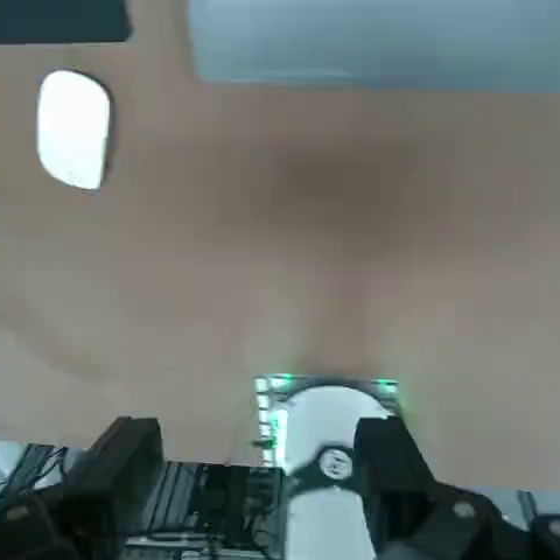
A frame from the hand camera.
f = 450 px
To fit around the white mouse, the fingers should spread 6.5 cm.
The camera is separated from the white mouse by 38.8 cm.
